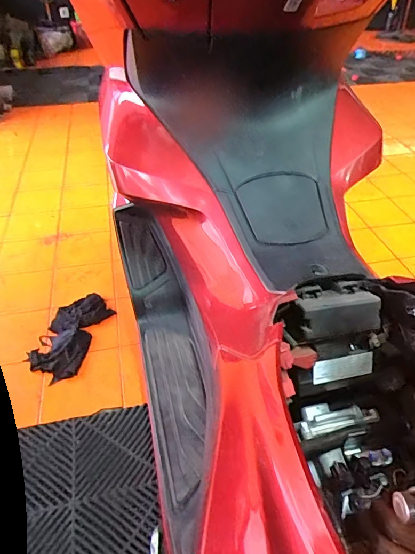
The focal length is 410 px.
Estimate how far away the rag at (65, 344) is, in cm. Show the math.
Endpoints: (97, 294), (42, 373)
True size: about 28.1 cm
Size in the image = sqrt((97 - 42)^2 + (373 - 294)^2) = 96 px
Distance from the camera = focal length * true size / size in the image = 410 * 28.1 / 96 = 120.0 cm
